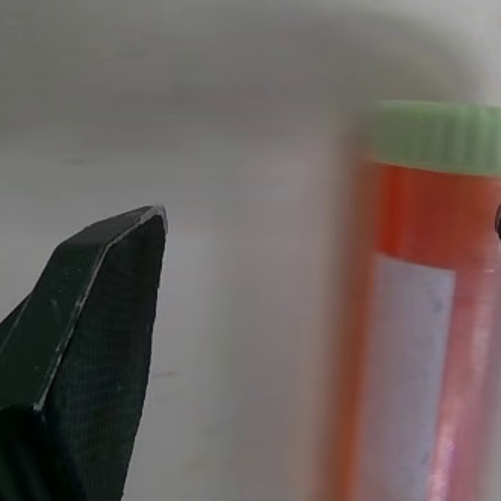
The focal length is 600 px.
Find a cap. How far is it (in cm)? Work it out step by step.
Location: (430, 135)
Endpoints: (460, 173), (466, 104)
Size in the image = sqrt((466 - 460)**2 + (173 - 104)**2) = 69 px
Physical size ~ 1.4 cm
Depth = focal length * physical size / size in the image = 600 * 1.4 / 69 = 12.2 cm
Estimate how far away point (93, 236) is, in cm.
8.1
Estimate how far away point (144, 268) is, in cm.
9.1
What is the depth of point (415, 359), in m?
0.127
